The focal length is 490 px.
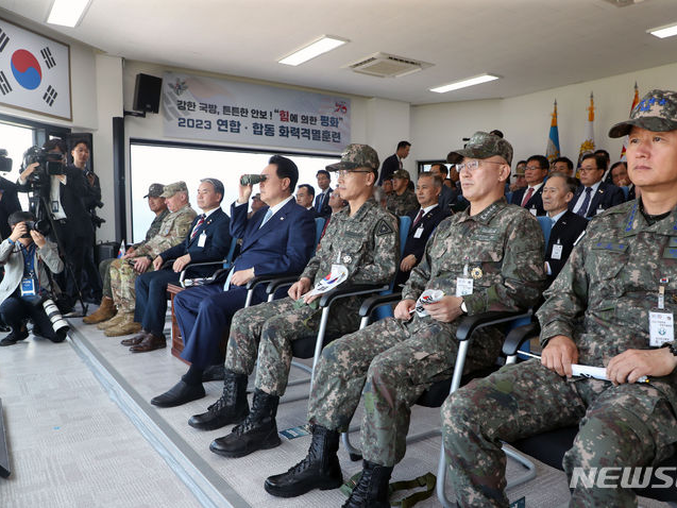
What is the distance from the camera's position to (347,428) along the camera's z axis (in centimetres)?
177

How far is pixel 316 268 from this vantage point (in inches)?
101

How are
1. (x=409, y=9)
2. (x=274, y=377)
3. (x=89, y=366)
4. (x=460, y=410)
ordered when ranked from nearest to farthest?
(x=460, y=410)
(x=274, y=377)
(x=89, y=366)
(x=409, y=9)

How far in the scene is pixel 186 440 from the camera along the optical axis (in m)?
2.14

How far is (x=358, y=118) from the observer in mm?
8683

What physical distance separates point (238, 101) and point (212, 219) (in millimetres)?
4353

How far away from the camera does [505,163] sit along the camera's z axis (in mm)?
1908

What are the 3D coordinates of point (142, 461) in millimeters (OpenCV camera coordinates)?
(-808, 859, 2031)

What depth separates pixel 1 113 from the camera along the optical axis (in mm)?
4959

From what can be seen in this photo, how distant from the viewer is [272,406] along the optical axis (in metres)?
2.07

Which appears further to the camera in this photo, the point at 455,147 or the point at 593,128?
the point at 455,147

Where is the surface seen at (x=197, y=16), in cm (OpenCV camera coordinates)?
(-141, -237, 490)

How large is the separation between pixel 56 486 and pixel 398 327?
4.63ft

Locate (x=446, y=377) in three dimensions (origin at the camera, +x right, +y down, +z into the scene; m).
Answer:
(0.37, 0.42, 1.66)

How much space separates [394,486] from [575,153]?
7360 millimetres

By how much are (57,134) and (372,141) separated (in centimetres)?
492

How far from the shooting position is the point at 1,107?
490cm

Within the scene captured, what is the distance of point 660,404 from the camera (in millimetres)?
1158

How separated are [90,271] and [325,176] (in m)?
3.24

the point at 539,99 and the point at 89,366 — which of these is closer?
the point at 89,366

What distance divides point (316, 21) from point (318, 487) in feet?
15.1

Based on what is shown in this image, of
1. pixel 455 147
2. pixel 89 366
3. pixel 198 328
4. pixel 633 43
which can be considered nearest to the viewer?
pixel 198 328

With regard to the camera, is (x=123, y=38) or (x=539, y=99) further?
(x=539, y=99)
